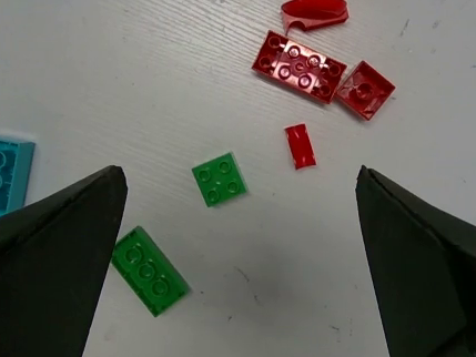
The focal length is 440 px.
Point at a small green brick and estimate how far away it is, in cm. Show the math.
Position in the image: (139, 259)
Edges: (129, 285), (165, 257)
Apparent size = √((165 − 129)² + (285 − 257)²) = 46 px
Actual size ≈ 3.5 cm
Depth = focal length × actual size ÷ apparent size = 440 × 3.5 ÷ 46 = 33.5 cm
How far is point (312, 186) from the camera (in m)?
0.339
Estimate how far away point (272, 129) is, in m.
0.338
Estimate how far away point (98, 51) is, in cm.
33.8
